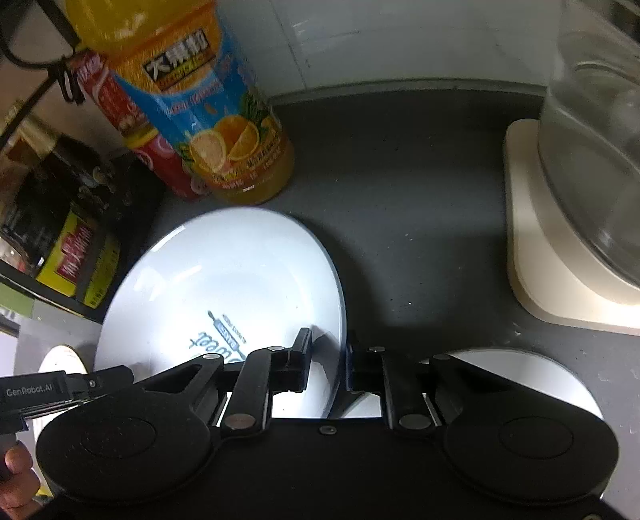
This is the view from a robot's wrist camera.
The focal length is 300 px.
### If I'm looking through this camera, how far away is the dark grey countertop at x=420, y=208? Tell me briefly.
20 centimetres, roughly.

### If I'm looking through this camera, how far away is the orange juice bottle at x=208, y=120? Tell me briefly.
16 centimetres, roughly.

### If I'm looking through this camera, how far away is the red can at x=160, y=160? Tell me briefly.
22 centimetres, roughly.

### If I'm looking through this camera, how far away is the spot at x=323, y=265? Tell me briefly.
15 centimetres, roughly.

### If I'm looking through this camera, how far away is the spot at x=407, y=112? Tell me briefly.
22 centimetres, roughly.

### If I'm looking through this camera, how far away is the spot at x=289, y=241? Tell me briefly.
17 centimetres, roughly.

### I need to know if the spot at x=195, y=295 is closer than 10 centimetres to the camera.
No.

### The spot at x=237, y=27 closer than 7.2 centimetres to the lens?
No.

